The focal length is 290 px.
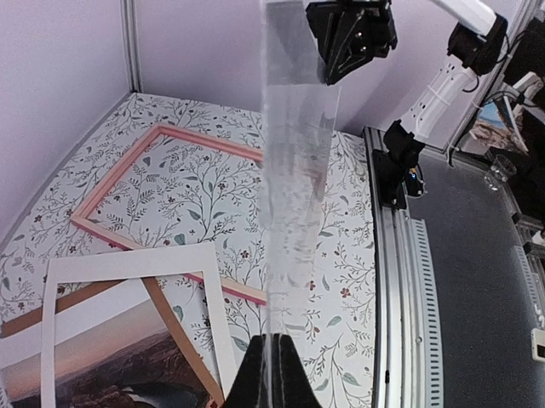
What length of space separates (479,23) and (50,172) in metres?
0.92

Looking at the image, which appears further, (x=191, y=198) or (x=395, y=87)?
(x=395, y=87)

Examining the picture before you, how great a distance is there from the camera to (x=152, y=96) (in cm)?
77.8

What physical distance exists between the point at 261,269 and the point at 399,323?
0.26 meters

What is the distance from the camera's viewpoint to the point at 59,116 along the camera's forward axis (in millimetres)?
529

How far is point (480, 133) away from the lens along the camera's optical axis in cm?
75.4

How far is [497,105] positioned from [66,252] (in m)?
1.52

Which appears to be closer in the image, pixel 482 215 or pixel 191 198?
pixel 191 198

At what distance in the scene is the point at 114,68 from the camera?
690mm

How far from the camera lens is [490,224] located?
63.1 centimetres

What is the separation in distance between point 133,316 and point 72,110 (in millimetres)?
516

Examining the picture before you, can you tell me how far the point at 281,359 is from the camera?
0.245 ft

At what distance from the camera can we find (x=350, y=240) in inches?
21.33

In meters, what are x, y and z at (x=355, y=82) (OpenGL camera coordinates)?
(0.234, 0.319, -0.725)

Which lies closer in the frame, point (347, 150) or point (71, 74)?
point (71, 74)

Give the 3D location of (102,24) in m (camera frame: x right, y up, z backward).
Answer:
(-0.428, 0.451, -0.565)

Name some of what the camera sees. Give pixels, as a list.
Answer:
- clear sheet [294,170]

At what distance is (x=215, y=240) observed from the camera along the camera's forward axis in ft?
1.64
